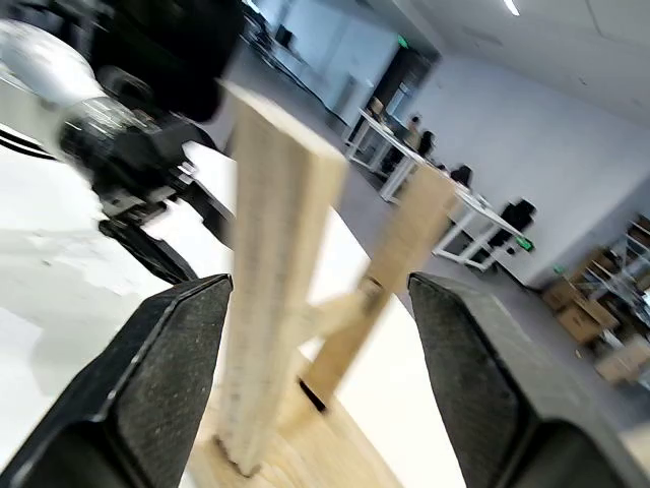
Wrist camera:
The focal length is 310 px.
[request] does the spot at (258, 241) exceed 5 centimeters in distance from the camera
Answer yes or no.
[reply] yes
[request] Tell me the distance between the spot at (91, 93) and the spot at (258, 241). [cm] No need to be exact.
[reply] roughly 21 centimeters
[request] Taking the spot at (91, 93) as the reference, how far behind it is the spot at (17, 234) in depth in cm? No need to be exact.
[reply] roughly 6 centimeters
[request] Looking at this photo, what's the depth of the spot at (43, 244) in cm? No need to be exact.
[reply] roughly 29 centimeters
